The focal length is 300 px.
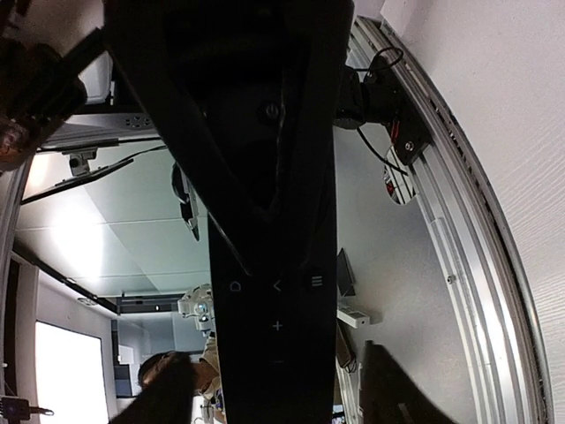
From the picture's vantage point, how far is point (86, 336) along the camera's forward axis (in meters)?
2.947

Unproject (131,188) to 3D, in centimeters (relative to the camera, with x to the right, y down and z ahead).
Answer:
(-73.3, -12.2, 142.6)

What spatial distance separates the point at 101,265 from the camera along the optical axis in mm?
2341

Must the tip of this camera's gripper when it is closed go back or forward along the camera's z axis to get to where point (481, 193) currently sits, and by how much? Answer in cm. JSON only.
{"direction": "forward", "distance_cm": 21.4}

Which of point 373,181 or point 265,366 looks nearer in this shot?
point 265,366

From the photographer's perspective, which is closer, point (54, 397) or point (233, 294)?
point (233, 294)

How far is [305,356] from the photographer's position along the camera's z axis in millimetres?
89

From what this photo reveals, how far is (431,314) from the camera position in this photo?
1.278ft

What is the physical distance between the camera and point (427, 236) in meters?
0.398

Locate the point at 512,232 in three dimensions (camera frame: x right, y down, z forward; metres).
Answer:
(0.260, 0.022, 0.265)

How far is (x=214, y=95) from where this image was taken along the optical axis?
0.079m

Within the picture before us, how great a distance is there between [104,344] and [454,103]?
432.7cm

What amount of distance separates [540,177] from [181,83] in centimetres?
32.9

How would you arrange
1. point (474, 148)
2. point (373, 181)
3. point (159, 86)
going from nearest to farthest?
point (159, 86)
point (474, 148)
point (373, 181)

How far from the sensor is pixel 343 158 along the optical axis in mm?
650

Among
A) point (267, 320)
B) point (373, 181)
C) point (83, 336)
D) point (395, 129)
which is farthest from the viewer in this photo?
point (83, 336)

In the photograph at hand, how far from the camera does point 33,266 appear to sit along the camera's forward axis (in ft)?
6.951

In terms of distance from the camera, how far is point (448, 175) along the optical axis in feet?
1.165

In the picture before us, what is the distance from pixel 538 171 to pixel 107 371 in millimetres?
4471

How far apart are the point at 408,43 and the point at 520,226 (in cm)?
32.2

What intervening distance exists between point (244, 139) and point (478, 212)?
0.339m

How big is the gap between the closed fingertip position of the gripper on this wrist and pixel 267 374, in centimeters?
0.5

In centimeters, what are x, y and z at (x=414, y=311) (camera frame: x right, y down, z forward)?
(21.9, 15.7, 43.1)

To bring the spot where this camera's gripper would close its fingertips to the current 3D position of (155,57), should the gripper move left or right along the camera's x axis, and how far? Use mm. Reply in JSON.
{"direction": "left", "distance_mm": 29}

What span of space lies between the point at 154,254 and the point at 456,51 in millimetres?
2368

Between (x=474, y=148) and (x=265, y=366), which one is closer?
(x=265, y=366)

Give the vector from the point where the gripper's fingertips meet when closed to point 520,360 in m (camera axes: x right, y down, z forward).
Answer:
(0.268, 0.110, 0.136)
